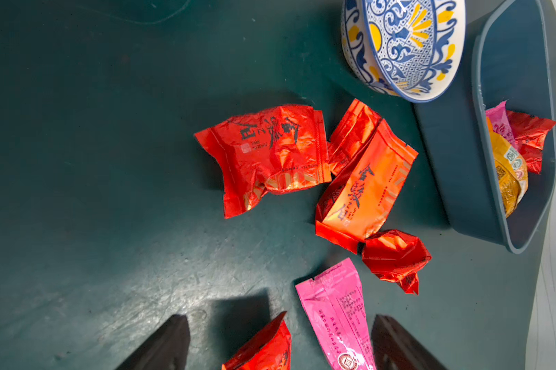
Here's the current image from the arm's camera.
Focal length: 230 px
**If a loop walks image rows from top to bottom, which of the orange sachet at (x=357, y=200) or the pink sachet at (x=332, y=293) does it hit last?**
the pink sachet

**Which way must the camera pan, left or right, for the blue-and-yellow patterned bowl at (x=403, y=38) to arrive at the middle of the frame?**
right

